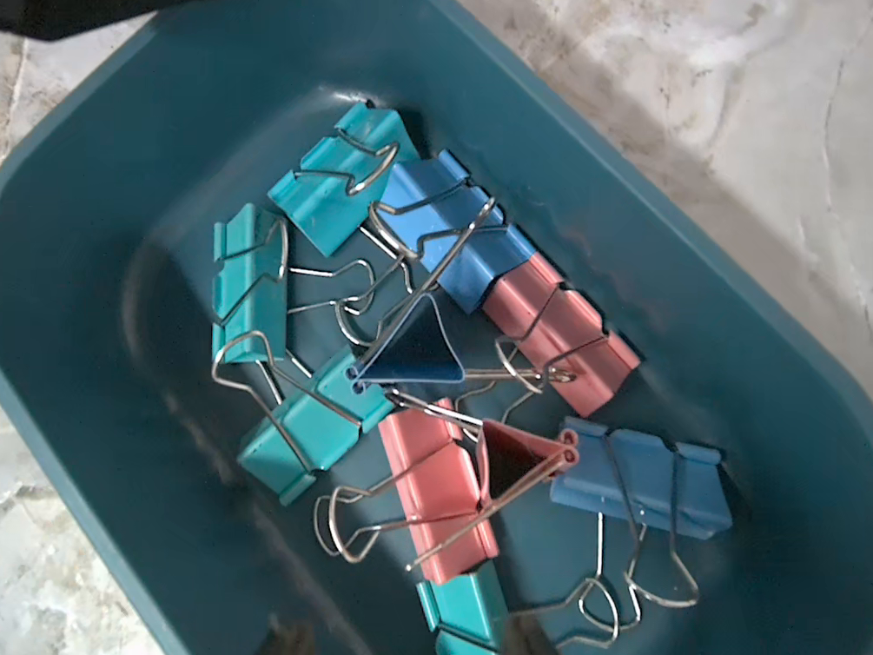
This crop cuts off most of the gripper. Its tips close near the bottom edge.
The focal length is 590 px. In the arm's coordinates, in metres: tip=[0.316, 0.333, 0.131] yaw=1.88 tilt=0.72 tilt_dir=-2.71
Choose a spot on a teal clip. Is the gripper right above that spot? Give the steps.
Teal clip: at (465, 646)
Spot straight below the gripper: (442, 562)
Offset right in the picture ≈ 0.007 m
Offset up in the picture ≈ -0.024 m
Picture right, in the arm's axes = (cos(yaw), sin(yaw)) = (cos(1.88), sin(1.88)) = (-0.304, 0.953)
Picture up, in the arm's axes = (-sin(yaw), cos(yaw)) = (-0.953, -0.304)
Move = offset right * picture right + offset up * picture up = 0.007 * (-0.304, 0.953) + (-0.024) * (-0.953, -0.304) = (0.021, 0.014) m
New position = tip + move = (0.316, 0.333) + (0.021, 0.014) = (0.337, 0.347) m
Length of the move = sqrt(0.021^2 + 0.014^2) = 0.025 m
Lined up (within 0.02 m)? 0.025 >= 0.02, so no
